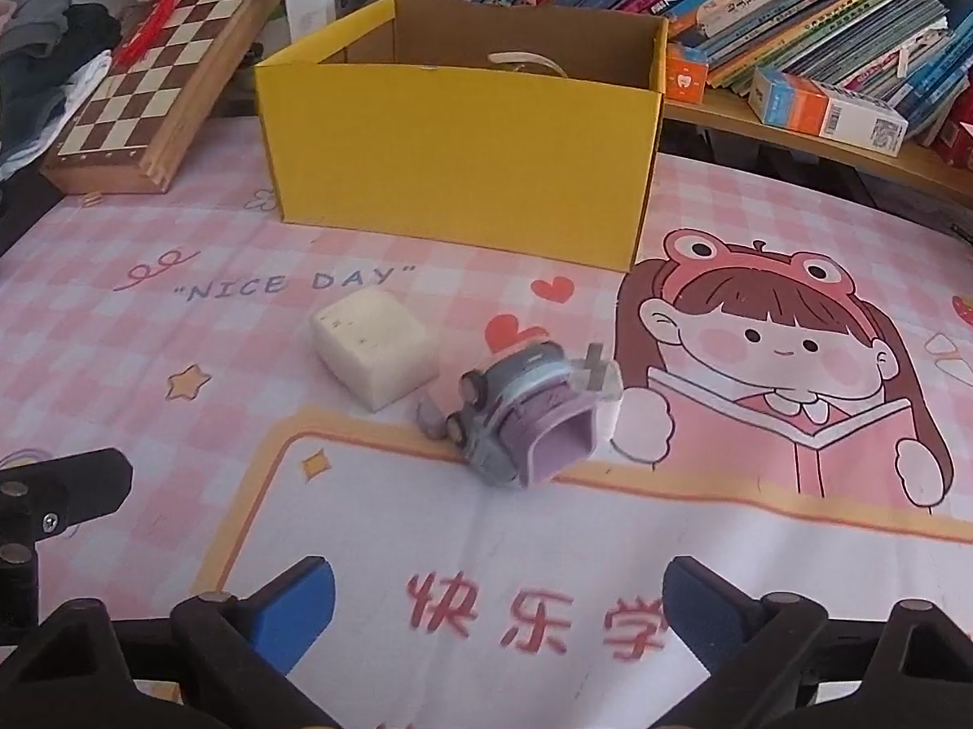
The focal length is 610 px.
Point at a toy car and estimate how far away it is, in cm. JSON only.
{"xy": [521, 424], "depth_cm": 22.2}
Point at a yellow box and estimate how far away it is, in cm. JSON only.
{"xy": [394, 126], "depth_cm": 31.3}
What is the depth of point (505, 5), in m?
0.417
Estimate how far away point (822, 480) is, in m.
0.264
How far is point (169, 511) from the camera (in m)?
0.247
